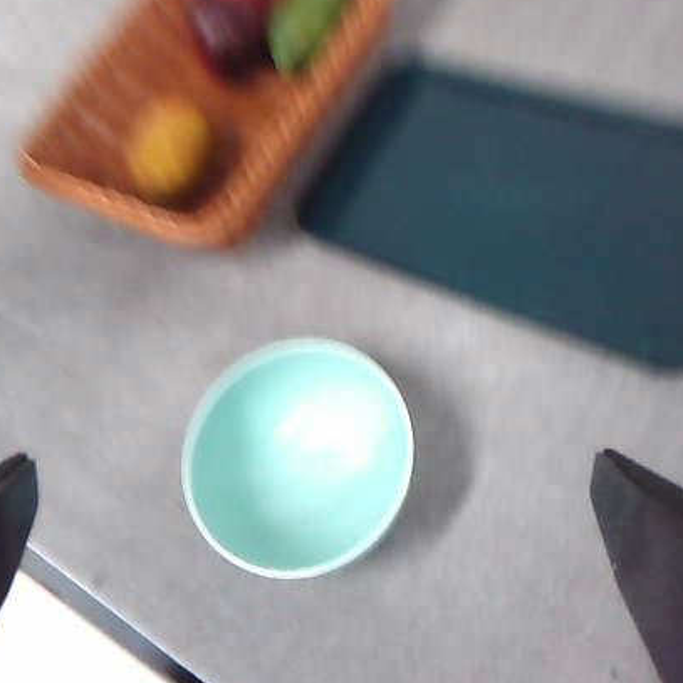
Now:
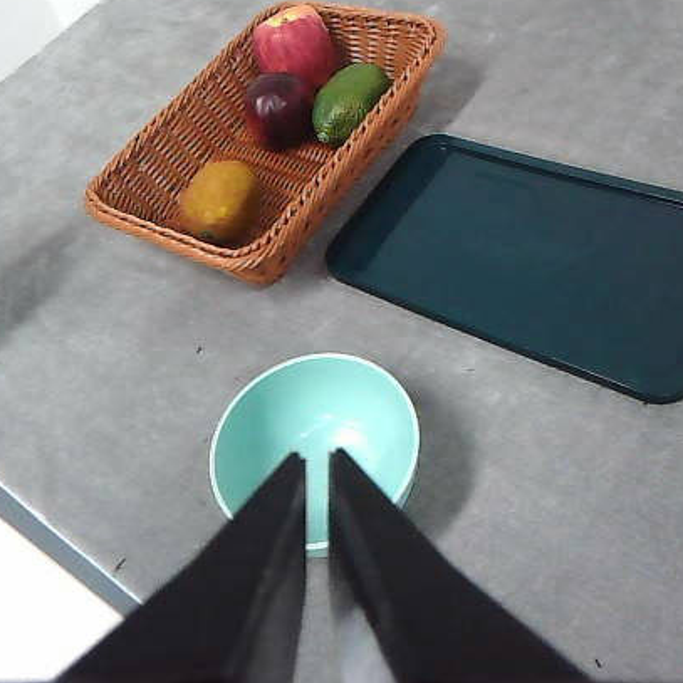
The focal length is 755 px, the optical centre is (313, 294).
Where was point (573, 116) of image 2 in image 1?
[566, 28]
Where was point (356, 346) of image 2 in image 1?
[336, 321]
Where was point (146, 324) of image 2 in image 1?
[103, 300]
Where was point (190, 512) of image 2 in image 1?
[169, 518]
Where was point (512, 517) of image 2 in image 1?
[516, 512]
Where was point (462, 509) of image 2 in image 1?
[461, 504]
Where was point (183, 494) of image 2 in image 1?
[160, 497]
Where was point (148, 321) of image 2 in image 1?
[105, 296]
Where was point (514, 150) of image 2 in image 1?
[501, 73]
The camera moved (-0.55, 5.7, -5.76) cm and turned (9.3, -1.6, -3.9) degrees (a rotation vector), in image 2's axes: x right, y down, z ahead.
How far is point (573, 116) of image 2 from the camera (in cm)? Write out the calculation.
In image 1: (566, 28)
Lens distortion: small
With the camera's turn undone = (566, 28) rotated by (-9.3, 1.6, 3.9) degrees = (592, 175)
Parallax in y = 175 - 116 = 59 px
Pixels from centre = 175 - 294 = -119 px
Depth = (focal length · move down - pixels from centre · move ahead) / parallax = (755 · 5.7 - (-119) · (-5.76)) / 59 = (4303.5 - 685.44) / 59 = 3618.06 / 59 = 61.3 cm
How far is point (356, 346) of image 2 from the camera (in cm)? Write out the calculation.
In image 1: (336, 321)
Lens distortion: small
With the camera's turn undone = (336, 321) rotated by (-9.3, 1.6, 3.9) degrees = (352, 448)
Parallax in y = 448 - 346 = 102 px
Pixels from centre = 448 - 294 = 154 px
Depth = (focal length · move down - pixels from centre · move ahead) / parallax = (755 · 5.7 - 154 · (-5.76)) / 102 = (4303.5 - (-887.04)) / 102 = 5190.54 / 102 = 50.9 cm
